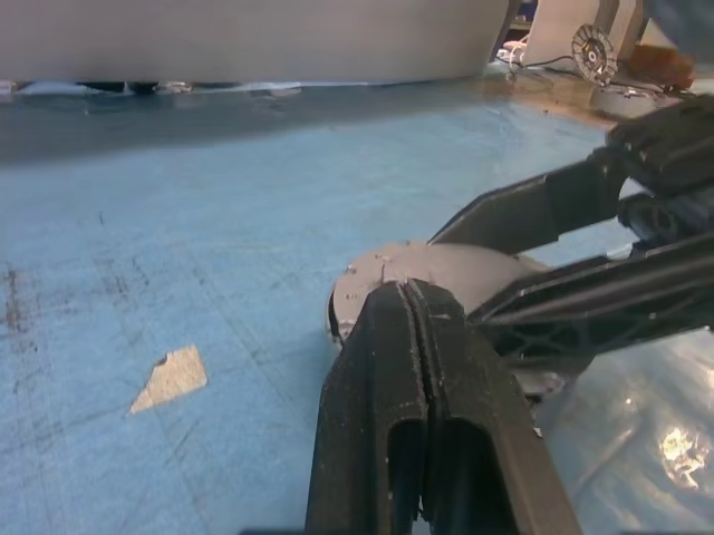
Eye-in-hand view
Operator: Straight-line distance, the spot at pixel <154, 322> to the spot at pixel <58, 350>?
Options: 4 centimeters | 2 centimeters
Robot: 4 centimeters
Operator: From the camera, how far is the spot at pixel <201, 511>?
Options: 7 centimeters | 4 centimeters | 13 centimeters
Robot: 13 centimeters
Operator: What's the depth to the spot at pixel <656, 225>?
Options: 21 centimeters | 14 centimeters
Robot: 14 centimeters
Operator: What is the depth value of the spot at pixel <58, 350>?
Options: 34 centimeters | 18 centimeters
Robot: 18 centimeters
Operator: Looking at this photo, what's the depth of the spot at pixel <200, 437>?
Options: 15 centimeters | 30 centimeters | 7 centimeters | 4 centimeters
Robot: 15 centimeters
